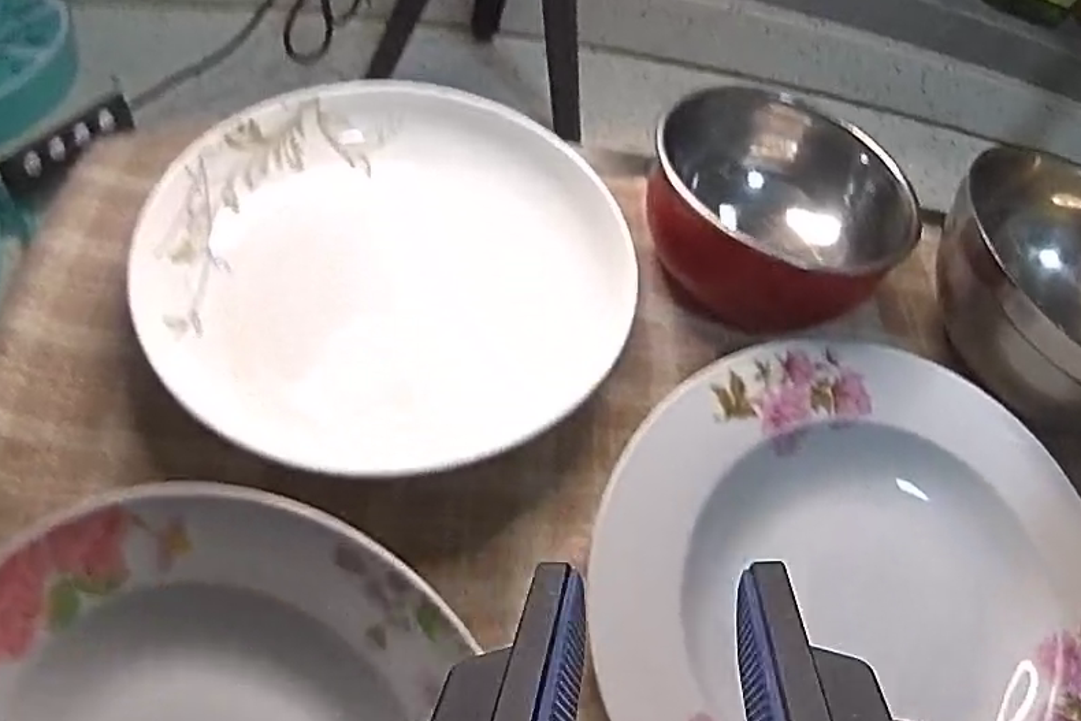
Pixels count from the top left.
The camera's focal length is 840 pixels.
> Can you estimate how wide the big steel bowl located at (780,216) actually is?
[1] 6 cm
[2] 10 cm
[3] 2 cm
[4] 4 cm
[2]
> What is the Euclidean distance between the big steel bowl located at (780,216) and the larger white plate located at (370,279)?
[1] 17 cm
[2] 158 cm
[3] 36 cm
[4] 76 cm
[1]
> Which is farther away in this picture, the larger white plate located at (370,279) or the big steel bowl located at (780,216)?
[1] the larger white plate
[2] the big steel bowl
[2]
